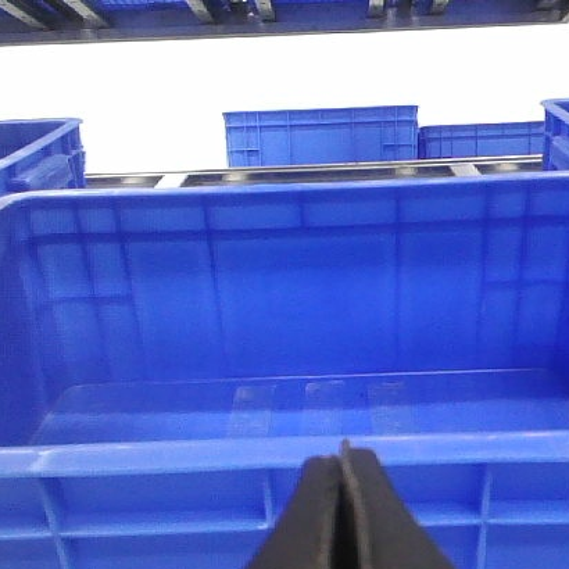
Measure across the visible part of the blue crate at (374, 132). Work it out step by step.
Real span ≈ 42.5 cm
Opposite edges: (226, 139), (416, 132)
Span in the image = √((416 − 226)² + (139 − 132)²) = 190 px
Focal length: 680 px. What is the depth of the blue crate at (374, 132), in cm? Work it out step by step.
Depth = focal length × real span / span in the image = 680 × 42.5 / 190 = 152.1 cm
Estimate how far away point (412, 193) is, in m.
0.488
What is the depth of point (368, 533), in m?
0.085
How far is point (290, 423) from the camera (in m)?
0.505
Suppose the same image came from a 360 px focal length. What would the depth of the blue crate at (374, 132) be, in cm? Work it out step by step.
Depth = focal length × real span / span in the image = 360 × 42.5 / 190 = 80.5 cm
